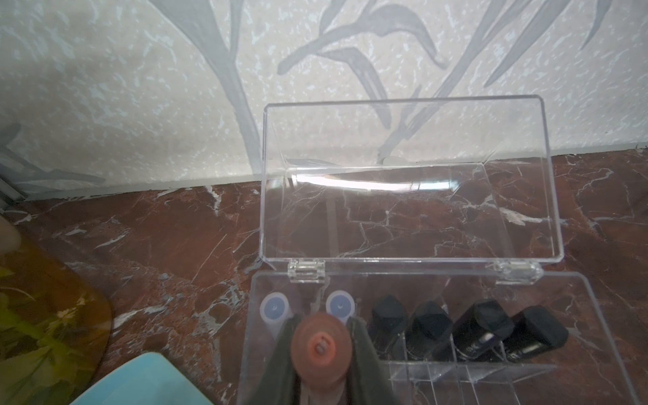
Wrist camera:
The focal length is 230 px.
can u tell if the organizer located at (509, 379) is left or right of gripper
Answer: Right
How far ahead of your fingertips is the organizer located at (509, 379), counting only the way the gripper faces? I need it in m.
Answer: About 0.033 m
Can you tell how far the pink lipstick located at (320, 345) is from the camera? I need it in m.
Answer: About 0.066 m
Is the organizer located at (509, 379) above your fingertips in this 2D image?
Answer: No
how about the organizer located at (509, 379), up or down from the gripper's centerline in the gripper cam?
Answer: Down
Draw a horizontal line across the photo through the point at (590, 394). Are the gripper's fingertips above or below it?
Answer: Above
